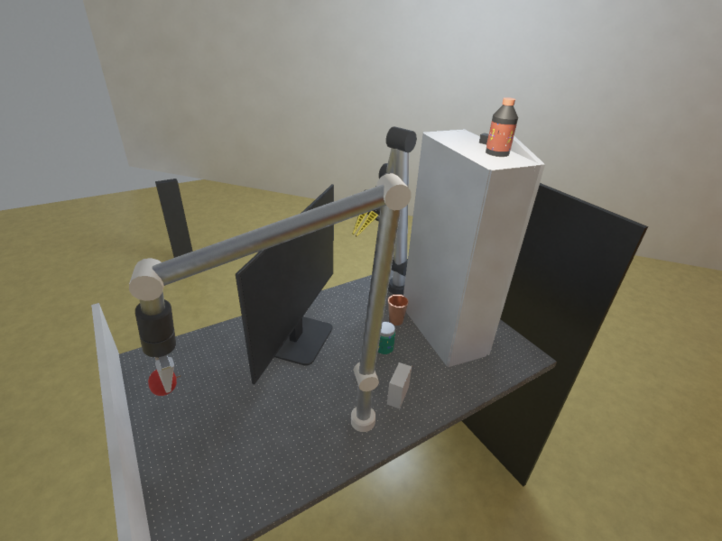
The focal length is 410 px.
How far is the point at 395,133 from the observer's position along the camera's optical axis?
1304 mm

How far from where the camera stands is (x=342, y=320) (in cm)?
155.0

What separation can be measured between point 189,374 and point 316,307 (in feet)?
1.692

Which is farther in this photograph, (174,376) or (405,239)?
(405,239)

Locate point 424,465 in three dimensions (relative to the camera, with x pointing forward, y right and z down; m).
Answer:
(2.069, 0.321, 0.986)

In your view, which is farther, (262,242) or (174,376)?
(174,376)

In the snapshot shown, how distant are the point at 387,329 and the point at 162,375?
73.6 cm

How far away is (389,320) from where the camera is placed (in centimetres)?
155.1

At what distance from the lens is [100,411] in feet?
7.414

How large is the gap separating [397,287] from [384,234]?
0.873 meters

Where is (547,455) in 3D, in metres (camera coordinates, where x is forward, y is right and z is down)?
(2.142, 0.973, 0.968)

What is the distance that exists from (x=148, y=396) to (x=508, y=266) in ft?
3.736

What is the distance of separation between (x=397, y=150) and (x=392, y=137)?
4.4cm

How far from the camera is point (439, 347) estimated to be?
140.2cm

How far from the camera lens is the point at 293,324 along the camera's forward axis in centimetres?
134.5

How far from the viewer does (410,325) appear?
5.064 feet

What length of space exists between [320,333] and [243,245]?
0.786 meters

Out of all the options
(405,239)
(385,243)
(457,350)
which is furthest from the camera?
(405,239)

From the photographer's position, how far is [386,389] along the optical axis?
1281 millimetres

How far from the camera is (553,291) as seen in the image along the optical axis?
5.099 ft

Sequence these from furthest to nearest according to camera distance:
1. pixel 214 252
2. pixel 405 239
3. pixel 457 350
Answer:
pixel 405 239, pixel 457 350, pixel 214 252

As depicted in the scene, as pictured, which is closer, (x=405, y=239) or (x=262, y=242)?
(x=262, y=242)

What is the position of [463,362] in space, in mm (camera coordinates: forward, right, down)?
(1388, 347, 310)
